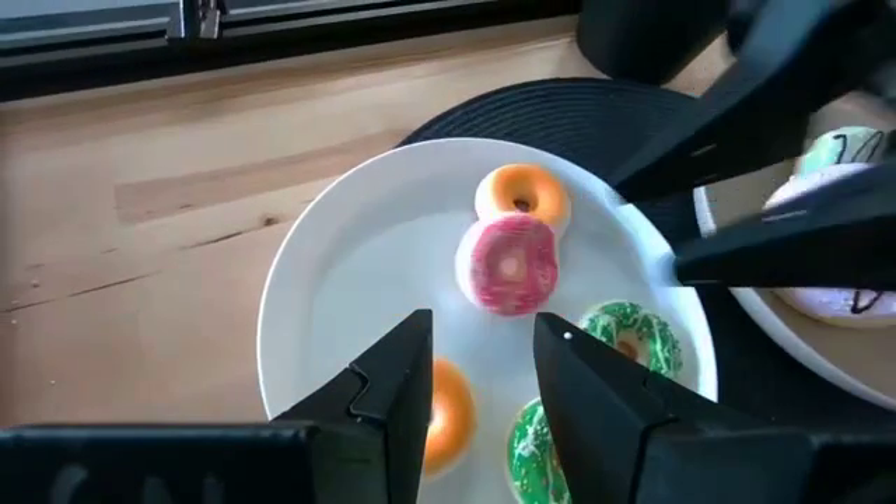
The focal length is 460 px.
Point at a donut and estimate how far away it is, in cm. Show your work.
Position in the image: (521, 188)
Endpoints: (479, 185), (570, 206)
Span in the image = √((570 - 479)² + (206 - 185)²) = 93 px
Physical span ≈ 4.9 cm
Distance from the camera = focal length · physical span / span in the image = 460 · 4.9 / 93 = 24.2 cm
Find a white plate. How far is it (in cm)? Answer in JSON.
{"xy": [361, 268], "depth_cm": 21.9}
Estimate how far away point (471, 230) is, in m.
0.220
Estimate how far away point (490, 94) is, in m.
0.293
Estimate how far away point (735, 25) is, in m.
0.186
